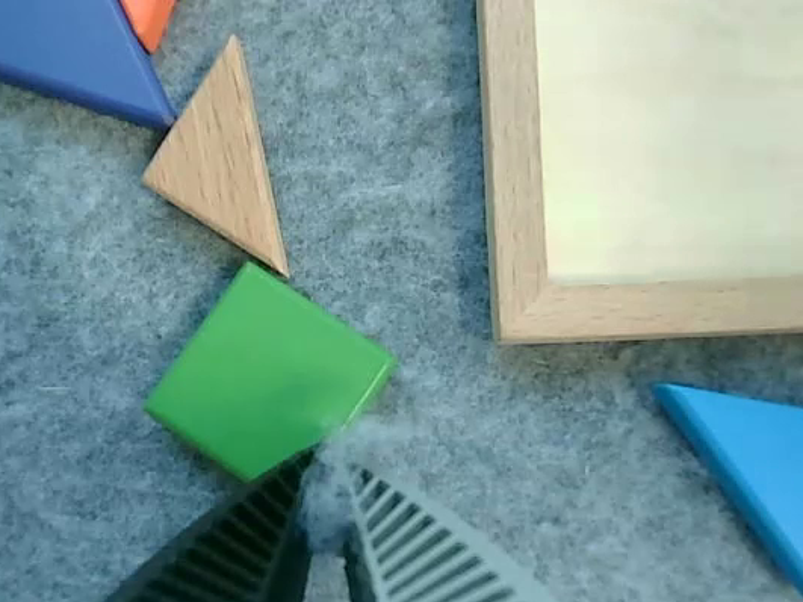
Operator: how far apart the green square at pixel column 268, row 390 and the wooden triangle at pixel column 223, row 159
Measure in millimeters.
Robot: It's about 47 millimeters.
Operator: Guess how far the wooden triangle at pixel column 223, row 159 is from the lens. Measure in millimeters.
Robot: The depth is 134 millimeters.
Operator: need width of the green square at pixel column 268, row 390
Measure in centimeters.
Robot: About 3.3 centimeters, judging by the image.
